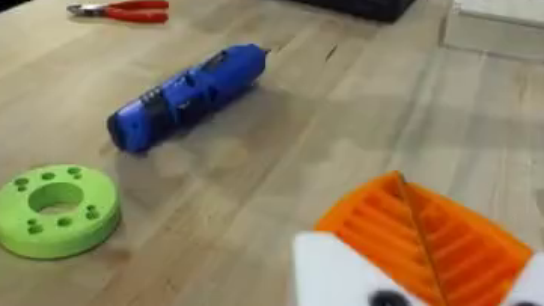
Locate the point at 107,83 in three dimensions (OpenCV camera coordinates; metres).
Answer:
(-0.175, -0.074, 0.587)

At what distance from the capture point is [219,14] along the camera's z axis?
775 millimetres

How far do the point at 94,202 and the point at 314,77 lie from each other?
32.2 centimetres

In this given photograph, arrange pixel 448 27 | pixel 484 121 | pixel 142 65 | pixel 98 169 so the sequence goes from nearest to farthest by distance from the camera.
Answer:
1. pixel 98 169
2. pixel 484 121
3. pixel 142 65
4. pixel 448 27

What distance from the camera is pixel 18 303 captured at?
0.341 metres

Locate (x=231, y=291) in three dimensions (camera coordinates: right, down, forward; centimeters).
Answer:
(-2.7, 9.2, 36.2)

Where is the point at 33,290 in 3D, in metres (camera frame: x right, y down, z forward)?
(-0.154, 0.089, 0.351)

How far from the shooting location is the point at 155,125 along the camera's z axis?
482mm

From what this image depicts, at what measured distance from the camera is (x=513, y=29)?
70.8 cm

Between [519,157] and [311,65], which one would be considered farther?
[311,65]

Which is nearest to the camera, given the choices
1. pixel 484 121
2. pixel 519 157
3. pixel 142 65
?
pixel 519 157

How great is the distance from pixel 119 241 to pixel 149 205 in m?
0.044

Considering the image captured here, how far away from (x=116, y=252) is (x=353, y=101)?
1.029 feet

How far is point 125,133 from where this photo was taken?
0.467 m

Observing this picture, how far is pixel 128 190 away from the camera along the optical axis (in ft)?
1.452

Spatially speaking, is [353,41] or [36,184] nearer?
[36,184]

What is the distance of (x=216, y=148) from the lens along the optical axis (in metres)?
0.501

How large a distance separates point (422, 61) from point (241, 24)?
0.799ft

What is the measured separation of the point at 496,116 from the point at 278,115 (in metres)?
0.235

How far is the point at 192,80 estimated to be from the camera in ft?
1.703

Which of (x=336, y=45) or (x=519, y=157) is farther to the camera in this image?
(x=336, y=45)

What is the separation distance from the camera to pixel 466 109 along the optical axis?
0.596 m

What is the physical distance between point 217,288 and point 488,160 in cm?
29.7
